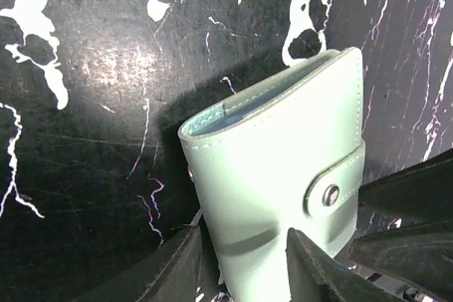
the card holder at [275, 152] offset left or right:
1.1 centimeters right
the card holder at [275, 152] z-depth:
13.1 centimeters
